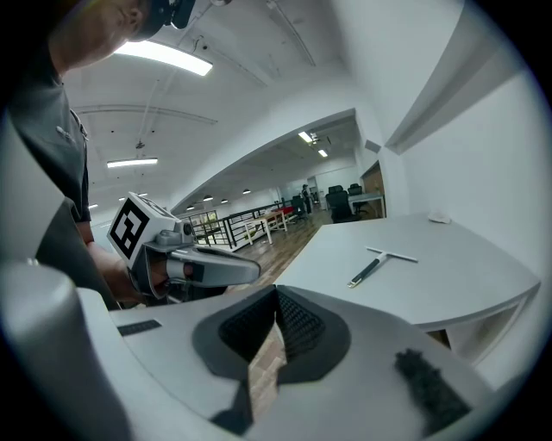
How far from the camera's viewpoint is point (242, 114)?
88.21 inches

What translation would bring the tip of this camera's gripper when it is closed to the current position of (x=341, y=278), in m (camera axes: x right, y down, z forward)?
(0.241, 0.164, 0.319)

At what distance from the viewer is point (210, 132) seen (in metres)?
2.85

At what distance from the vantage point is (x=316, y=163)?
519.7cm

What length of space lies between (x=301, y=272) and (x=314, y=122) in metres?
2.12

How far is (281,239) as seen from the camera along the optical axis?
369.5 cm

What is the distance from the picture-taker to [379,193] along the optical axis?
104.83 inches

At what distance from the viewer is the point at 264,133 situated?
83.53 inches

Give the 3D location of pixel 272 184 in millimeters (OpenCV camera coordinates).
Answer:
(-211, -1389, 5022)

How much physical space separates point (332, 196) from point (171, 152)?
4.91 m

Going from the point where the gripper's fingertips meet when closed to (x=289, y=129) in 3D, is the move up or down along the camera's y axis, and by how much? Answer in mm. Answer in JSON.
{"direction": "up", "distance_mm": 1540}

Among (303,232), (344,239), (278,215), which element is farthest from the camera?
(278,215)

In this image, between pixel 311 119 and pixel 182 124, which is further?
pixel 182 124

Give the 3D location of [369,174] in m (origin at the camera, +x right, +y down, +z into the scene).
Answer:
(2.795, -1.379, 3.335)

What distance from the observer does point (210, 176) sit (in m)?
3.22

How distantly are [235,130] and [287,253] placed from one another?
293.4cm

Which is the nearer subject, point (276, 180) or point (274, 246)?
point (274, 246)

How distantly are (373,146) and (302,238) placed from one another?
257.0 centimetres

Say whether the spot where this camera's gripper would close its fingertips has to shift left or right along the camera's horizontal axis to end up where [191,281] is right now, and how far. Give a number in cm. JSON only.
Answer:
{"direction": "left", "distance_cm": 8.9}

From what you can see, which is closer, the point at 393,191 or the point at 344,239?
the point at 344,239

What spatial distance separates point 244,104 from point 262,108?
533 mm

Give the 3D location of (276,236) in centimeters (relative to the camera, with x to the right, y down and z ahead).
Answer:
(-3.3, 53.7, 411.9)

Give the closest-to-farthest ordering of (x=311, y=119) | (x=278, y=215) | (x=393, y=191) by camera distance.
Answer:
1. (x=393, y=191)
2. (x=311, y=119)
3. (x=278, y=215)

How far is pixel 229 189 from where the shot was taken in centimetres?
506.7

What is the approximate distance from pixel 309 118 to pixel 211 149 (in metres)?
2.60

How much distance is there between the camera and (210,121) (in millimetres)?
2475

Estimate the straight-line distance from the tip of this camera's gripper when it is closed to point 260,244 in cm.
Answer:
367.9
